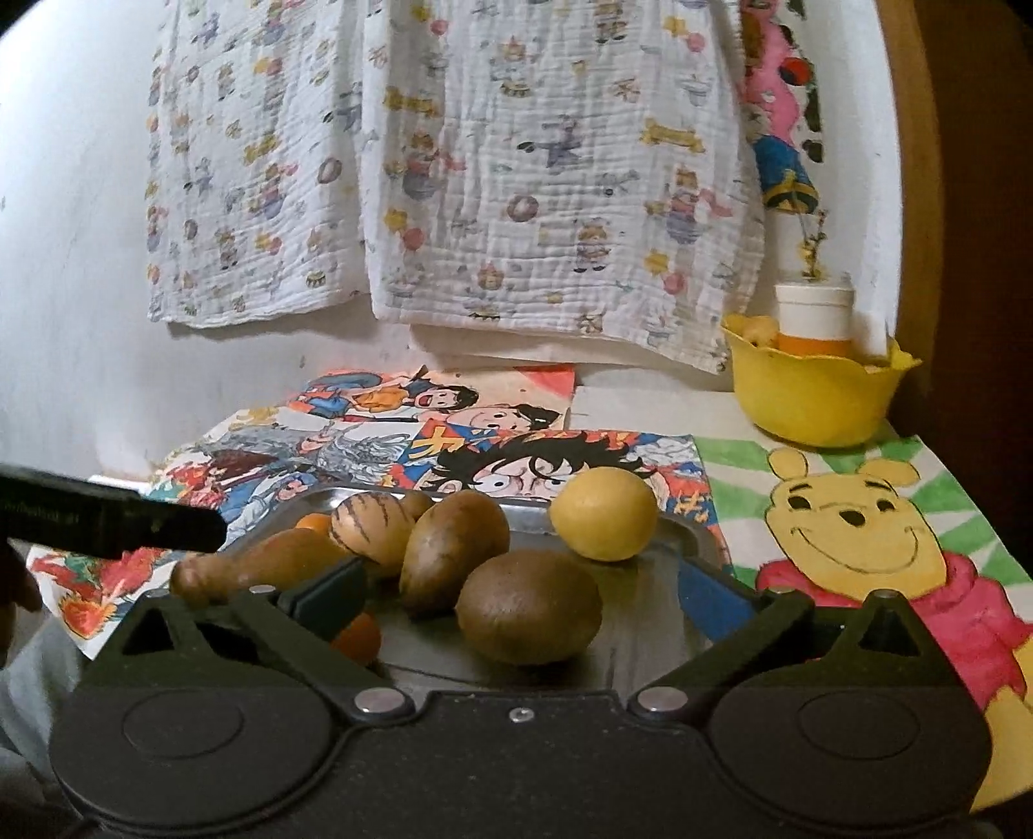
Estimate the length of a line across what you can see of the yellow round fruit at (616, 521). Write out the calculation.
Physical size ~ 5.9 cm
Edges: (566, 483), (646, 545)
Size in pixels = sqrt((646 - 566)**2 + (545 - 483)**2) = 101 px
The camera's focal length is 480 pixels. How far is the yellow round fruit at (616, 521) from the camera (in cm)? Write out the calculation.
Distance from the camera = focal length * physical size / size in pixels = 480 * 5.9 / 101 = 28.0 cm
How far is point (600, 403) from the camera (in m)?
0.543
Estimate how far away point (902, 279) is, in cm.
38.6
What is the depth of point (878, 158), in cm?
38.6
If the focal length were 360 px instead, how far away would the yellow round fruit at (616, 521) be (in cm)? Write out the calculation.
Distance from the camera = focal length * physical size / size in pixels = 360 * 5.9 / 101 = 21.0 cm
